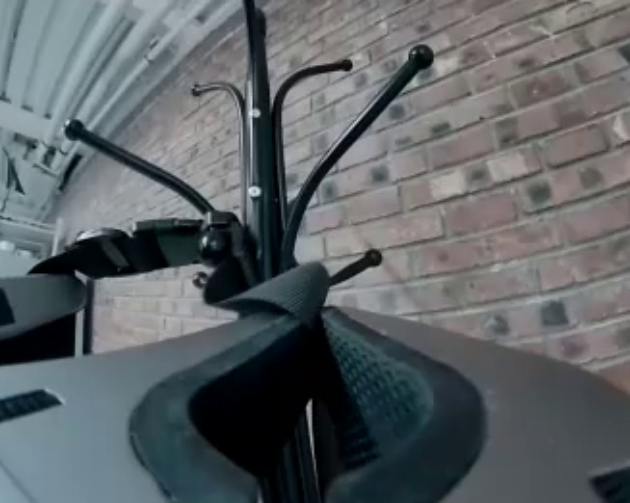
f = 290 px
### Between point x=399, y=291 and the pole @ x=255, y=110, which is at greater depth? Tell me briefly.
Point x=399, y=291 is the more distant one.

